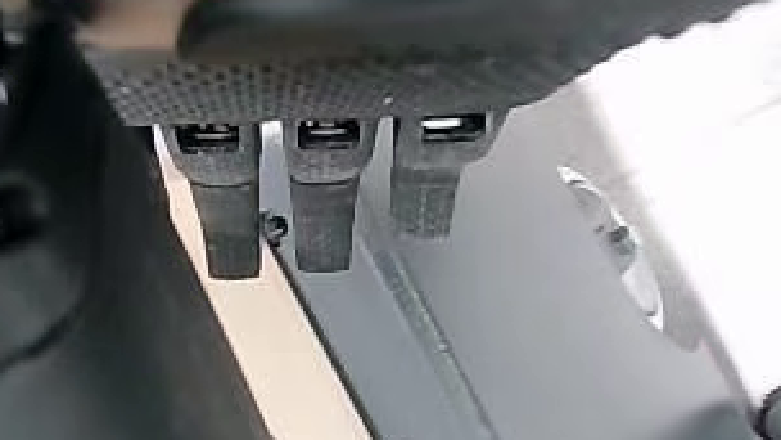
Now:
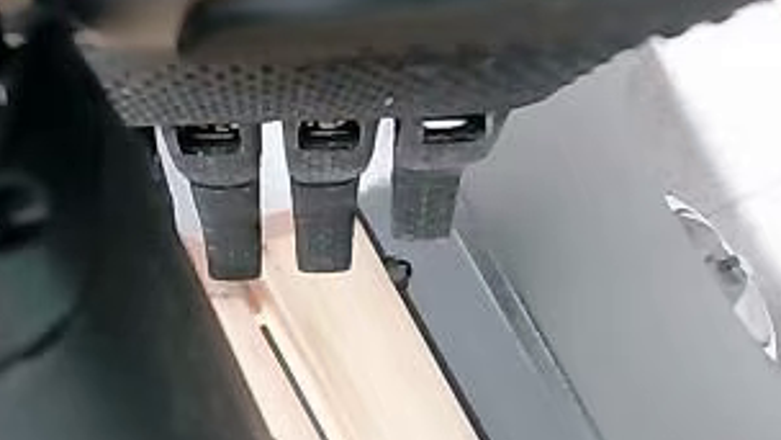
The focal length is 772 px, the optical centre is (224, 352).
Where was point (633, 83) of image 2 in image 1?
hidden
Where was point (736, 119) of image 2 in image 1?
[628, 92]
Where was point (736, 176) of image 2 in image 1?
[628, 148]
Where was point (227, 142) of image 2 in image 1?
on the gripper
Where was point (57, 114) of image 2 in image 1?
on the gripper
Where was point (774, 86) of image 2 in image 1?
[665, 59]
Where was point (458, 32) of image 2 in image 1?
on the gripper
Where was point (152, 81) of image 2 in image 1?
on the gripper
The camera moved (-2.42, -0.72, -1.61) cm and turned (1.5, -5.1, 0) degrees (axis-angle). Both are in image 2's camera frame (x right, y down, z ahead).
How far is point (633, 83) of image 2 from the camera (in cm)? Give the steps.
Same point in image 1: hidden, so can't triangulate
Depth ≈ 57.8 cm
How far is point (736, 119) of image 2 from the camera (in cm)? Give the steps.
Same point in image 1: (628, 92)
Lens distortion: small
Corrected for the turn = (628, 92) rotated by (-1.5, 5.1, 0) degrees = (716, 101)
Parallax in x = 716 − 736 = -20 px
Pixels from centre = 716 − 224 = 492 px
Depth = (focal length × move right − pixels from centre × move ahead) / parallax = (772 × (-2.42) − 492 × (-1.61)) / (-20) = (-1868.24 − (-792.12)) / (-20) = -1076.12 / (-20) = 53.8 cm
